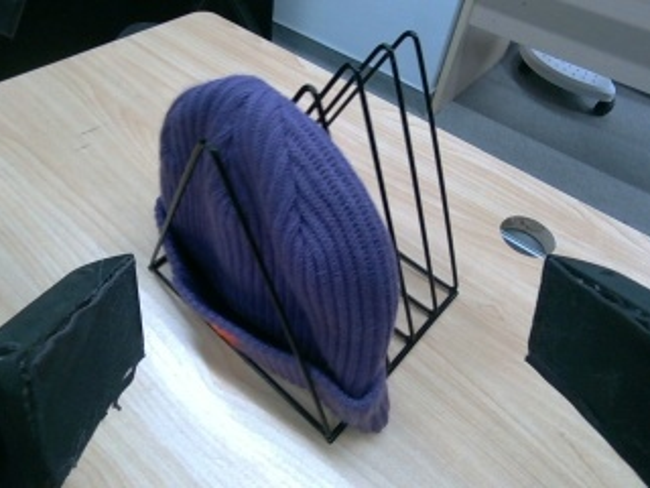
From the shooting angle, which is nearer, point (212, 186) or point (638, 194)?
point (212, 186)

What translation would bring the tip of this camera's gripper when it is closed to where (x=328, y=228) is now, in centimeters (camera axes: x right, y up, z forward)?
(-0.1, 1.3, 8.0)

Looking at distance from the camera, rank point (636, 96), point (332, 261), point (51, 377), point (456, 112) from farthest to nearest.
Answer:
point (636, 96) > point (456, 112) > point (332, 261) > point (51, 377)

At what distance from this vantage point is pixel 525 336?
1.130ft

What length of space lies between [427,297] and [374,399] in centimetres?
13.8

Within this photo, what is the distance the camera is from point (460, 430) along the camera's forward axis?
0.293 metres

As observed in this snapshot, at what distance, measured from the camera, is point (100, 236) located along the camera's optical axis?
0.360 metres

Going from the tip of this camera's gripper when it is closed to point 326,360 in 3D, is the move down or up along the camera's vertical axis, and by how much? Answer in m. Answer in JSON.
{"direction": "down", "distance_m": 0.056}

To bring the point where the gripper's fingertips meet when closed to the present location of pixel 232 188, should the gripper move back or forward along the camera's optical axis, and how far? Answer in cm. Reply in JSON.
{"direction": "forward", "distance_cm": 8.8}

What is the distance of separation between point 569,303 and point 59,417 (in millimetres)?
87

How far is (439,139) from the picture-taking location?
0.493m

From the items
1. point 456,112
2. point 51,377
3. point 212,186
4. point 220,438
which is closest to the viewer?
point 51,377

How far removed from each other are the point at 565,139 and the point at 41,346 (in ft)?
5.679

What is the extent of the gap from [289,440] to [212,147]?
0.187 meters

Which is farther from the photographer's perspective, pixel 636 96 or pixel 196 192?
pixel 636 96

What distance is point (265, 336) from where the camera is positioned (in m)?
0.271

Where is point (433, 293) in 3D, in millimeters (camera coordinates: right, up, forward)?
(80, -37, 334)

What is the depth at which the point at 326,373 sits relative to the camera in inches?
9.59

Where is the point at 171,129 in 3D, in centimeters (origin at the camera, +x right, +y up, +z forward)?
(-8.2, 6.1, 23.0)

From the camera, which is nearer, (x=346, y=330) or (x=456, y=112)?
(x=346, y=330)

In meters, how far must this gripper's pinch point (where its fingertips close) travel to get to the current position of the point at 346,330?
0.107

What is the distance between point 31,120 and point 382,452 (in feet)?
1.523

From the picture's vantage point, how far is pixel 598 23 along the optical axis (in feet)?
3.727

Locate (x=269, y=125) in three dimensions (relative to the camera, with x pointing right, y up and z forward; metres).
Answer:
(-0.024, 0.051, 0.187)

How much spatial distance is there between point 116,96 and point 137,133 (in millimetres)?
76

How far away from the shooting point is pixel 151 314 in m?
0.320

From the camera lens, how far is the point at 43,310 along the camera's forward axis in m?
0.066
